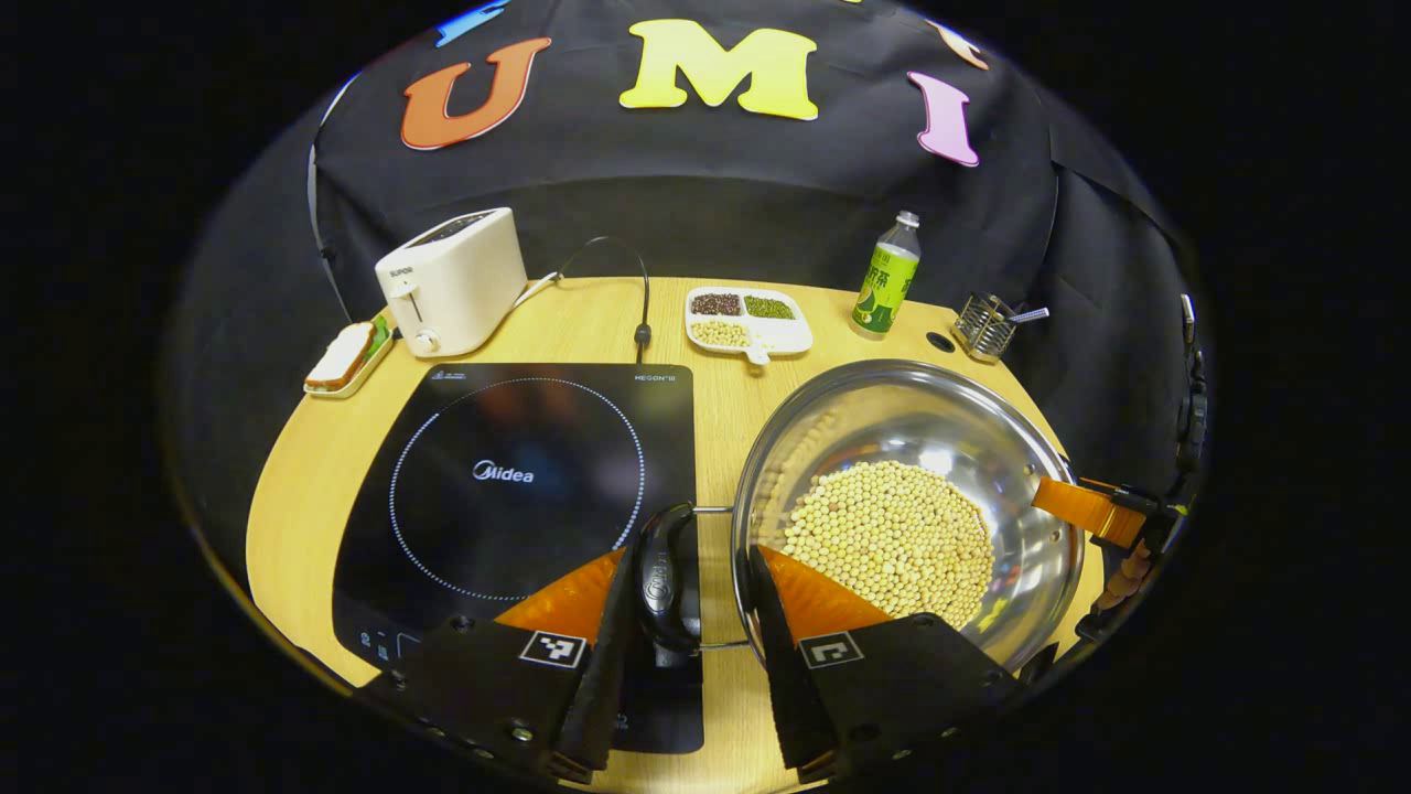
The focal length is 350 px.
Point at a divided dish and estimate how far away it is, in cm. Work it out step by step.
Pixel: (750, 322)
Edges: (686, 321), (811, 331)
Size in pixels = sqrt((811 - 686)^2 + (331 - 321)^2) = 125 px
Real size: about 14.1 cm
Distance from the camera = focal length * real size / size in pixels = 350 * 14.1 / 125 = 39.5 cm
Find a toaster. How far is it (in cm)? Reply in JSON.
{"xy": [452, 281], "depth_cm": 27.5}
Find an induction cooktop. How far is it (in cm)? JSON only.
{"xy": [518, 474], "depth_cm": 20.4}
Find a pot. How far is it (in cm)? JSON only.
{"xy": [970, 441], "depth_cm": 21.0}
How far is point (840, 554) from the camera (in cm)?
18.4
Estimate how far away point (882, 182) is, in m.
0.449
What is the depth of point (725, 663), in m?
0.144
